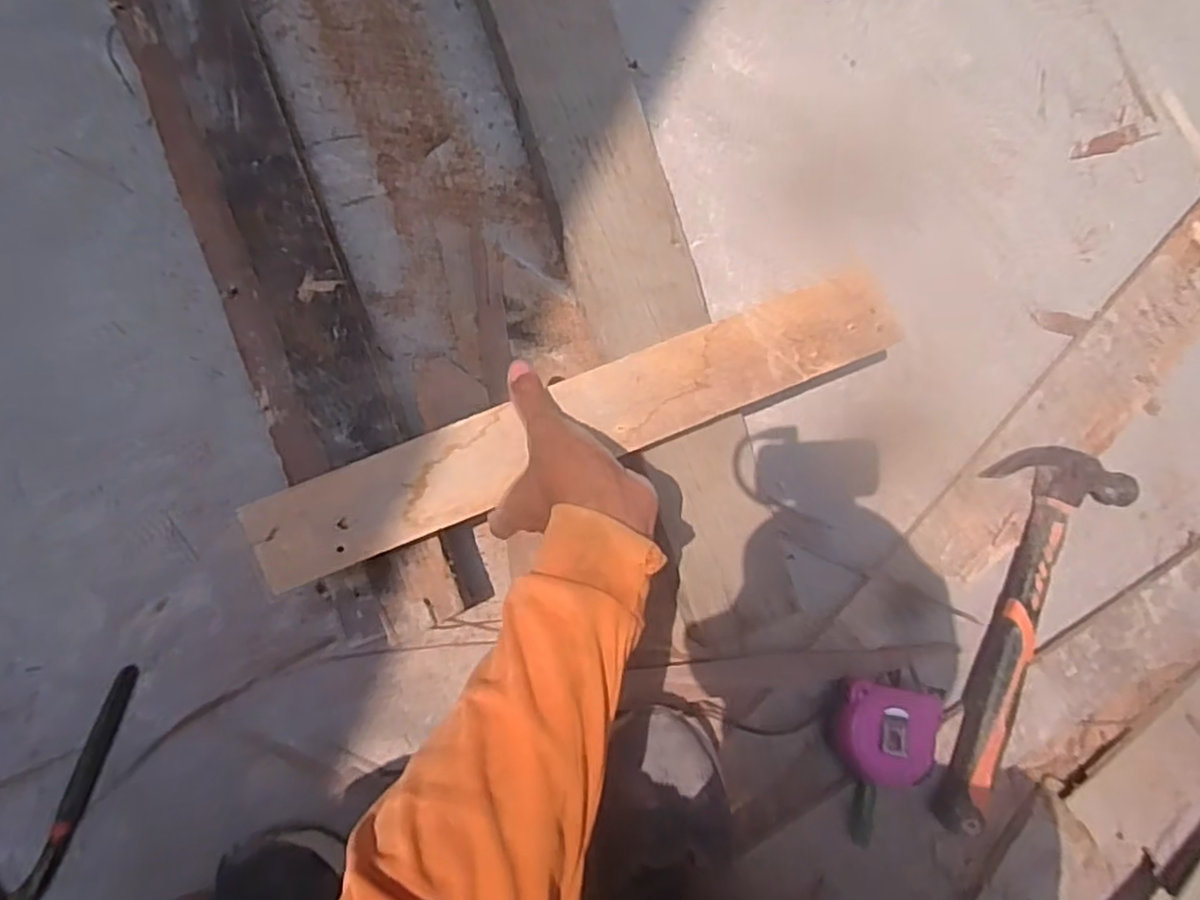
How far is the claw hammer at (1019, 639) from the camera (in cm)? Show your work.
Opposite edges: (1098, 460), (933, 814)
Actual size parallel to the image plane ≈ 32.5 cm
Apparent size = √((1098 − 933)² + (814 − 460)²) = 391 px
Focal length ≈ 700 px
Depth = focal length × actual size / apparent size = 700 × 32.5 / 391 = 58.2 cm
